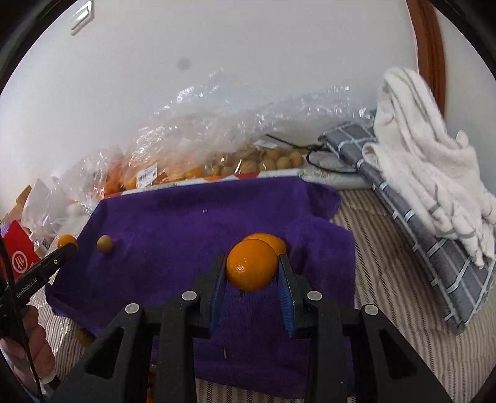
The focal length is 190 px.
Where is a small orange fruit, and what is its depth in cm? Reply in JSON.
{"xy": [252, 260], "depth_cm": 10.0}
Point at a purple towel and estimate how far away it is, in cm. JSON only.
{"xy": [169, 234], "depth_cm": 22.7}
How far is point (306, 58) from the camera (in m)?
0.26
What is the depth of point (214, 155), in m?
0.29
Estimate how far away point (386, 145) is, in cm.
17.9
